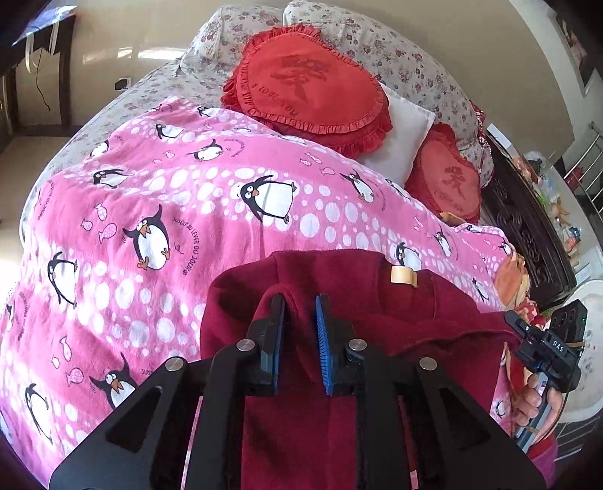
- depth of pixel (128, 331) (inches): 5.6
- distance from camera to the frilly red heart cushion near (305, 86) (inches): 17.3
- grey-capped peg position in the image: Not found
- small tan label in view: Yes
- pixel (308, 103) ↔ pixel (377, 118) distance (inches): 6.8
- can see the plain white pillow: Yes
